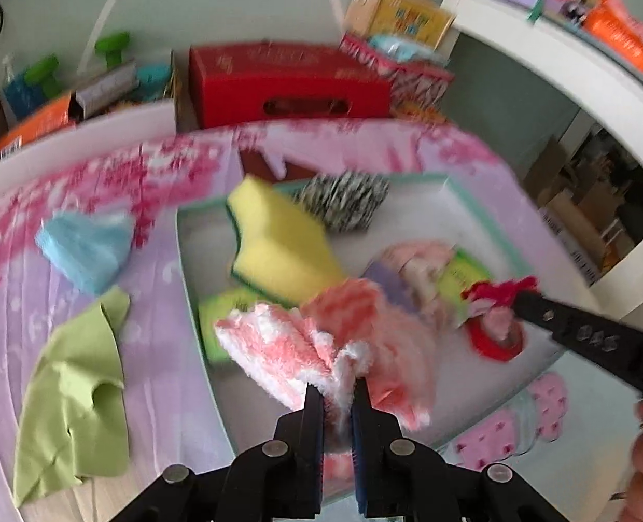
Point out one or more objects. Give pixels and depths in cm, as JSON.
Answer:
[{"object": "pink-and-white fluffy cloth", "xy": [281, 347], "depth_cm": 11.7}]

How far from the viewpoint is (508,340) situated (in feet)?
0.74

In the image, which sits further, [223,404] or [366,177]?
[366,177]

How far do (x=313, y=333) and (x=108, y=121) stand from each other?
37.9 centimetres

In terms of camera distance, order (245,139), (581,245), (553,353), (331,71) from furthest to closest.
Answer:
(581,245) → (331,71) → (245,139) → (553,353)

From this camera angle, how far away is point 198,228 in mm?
258

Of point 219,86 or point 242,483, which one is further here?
point 219,86

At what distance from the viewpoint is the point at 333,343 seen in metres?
0.12

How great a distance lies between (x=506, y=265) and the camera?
28.9cm

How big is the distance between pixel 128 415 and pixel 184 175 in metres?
0.23

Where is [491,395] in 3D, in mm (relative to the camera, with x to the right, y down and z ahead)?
(133, 101, 206)

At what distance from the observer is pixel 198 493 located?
2.26 inches

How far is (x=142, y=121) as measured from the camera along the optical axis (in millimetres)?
329

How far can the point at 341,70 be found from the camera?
49.3 cm

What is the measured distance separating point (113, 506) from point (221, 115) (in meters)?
0.47

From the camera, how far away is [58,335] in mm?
168

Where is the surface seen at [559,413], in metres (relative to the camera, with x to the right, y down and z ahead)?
(0.216, 0.129, 0.204)

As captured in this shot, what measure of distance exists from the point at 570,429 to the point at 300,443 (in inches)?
11.10
